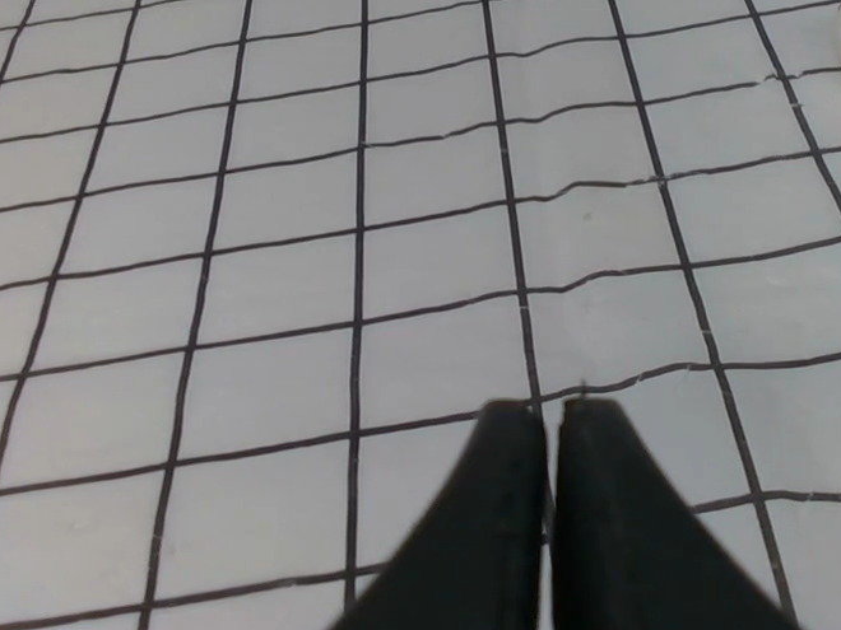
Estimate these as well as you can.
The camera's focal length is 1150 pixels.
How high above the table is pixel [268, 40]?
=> About 0.0 cm
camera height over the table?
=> About 23.6 cm
